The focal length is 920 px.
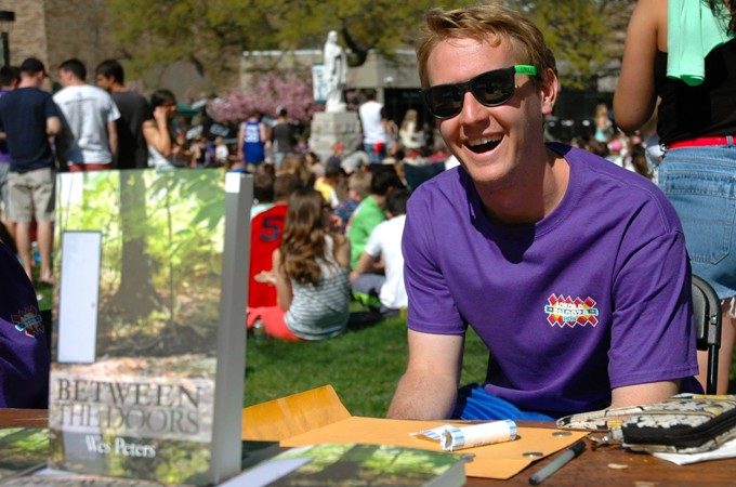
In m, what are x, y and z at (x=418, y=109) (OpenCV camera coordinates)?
(2.33, -6.20, 42.53)

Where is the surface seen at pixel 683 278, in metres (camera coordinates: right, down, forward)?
(0.69, 0.08, 2.02)

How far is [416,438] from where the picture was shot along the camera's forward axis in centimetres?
151

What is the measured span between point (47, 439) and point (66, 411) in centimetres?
20

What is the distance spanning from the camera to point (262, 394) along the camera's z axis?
5.19 m

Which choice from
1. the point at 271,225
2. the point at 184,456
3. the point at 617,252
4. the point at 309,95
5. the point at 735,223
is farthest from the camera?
the point at 309,95

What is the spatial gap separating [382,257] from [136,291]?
267 inches

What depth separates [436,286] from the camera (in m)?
2.35

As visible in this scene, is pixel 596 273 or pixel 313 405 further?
pixel 596 273

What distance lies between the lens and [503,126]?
2.07 meters

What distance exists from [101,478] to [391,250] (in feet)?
21.2

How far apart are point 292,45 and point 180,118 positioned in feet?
18.8

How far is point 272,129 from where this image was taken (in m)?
22.2

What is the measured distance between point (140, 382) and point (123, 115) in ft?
29.1

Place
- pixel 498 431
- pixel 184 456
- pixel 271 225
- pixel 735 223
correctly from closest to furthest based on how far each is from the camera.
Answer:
pixel 184 456 < pixel 498 431 < pixel 735 223 < pixel 271 225

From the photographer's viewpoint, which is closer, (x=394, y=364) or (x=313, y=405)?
(x=313, y=405)

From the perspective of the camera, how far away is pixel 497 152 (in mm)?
2096

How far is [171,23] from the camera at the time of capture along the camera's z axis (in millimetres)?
31484

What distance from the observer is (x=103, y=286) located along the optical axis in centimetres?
114

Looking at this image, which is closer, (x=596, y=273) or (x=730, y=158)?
(x=596, y=273)

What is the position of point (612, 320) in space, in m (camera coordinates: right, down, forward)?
(0.56, 0.18, 2.09)

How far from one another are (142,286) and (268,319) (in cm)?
587

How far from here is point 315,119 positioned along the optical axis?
2305 centimetres
